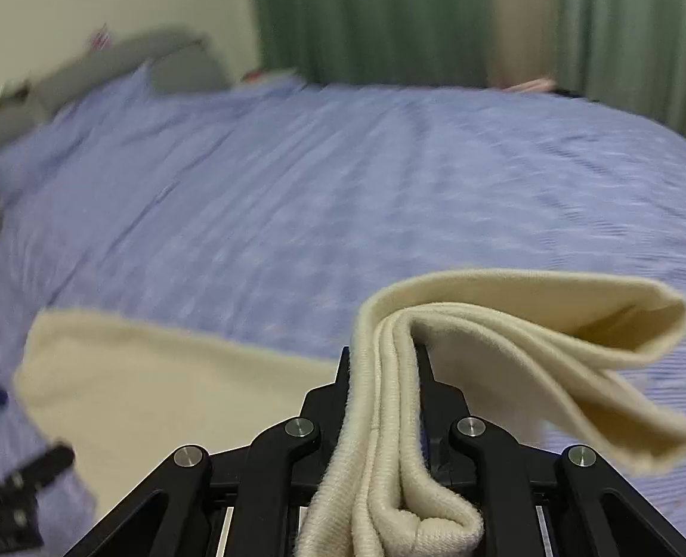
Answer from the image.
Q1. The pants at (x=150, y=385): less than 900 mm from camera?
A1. yes

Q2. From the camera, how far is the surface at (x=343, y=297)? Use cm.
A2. 44.3 cm

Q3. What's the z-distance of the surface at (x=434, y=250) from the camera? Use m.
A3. 0.479 m

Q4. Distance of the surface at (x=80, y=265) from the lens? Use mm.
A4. 570 mm

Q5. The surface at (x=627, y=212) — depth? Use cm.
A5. 49.0 cm

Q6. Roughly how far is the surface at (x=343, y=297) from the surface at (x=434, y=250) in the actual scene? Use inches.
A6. 5.5 in

